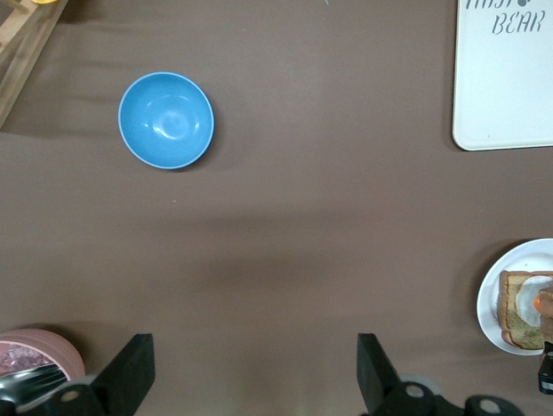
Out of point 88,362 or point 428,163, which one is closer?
point 428,163

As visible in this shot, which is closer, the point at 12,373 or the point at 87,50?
the point at 87,50

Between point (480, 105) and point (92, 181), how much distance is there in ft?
2.106

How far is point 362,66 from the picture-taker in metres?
0.540

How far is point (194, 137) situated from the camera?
1.747ft

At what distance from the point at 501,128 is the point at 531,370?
0.470 m

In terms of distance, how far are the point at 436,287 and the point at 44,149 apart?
0.700 metres

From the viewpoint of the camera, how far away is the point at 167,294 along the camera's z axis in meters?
0.595

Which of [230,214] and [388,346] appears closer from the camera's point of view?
[230,214]

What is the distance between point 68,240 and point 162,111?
10.56 inches

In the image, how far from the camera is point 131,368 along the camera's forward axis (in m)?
0.127

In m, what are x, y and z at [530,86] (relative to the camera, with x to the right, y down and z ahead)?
(0.413, -0.197, 0.555)

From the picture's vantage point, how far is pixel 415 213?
0.587m

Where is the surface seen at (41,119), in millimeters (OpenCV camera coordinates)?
(-366, -137, 534)

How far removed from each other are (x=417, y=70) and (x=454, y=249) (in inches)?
12.25

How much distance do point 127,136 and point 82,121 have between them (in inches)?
3.98

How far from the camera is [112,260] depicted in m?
0.580

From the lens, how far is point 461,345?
64.0cm

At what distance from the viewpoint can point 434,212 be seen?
58.9 cm

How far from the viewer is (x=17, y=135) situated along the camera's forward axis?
0.536 metres

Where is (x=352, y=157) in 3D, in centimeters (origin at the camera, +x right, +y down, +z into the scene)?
(12.5, -8.3, 56.5)
